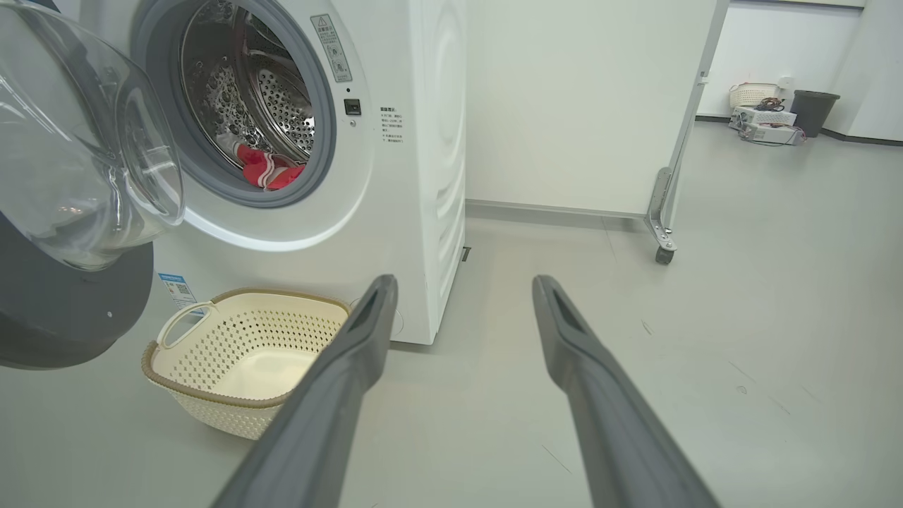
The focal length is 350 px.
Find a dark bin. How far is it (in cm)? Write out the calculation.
Location: (815, 109)
Edges: (793, 99), (826, 118)
Apparent size = sqrt((826 - 793)^2 + (118 - 99)^2) = 38 px
Physical size ≈ 24.9 cm
Distance from the camera = focal length * physical size / apparent size = 350 * 24.9 / 38 = 229.3 cm
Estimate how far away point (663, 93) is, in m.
0.91
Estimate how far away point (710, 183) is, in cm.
158.2
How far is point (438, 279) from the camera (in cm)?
67.6
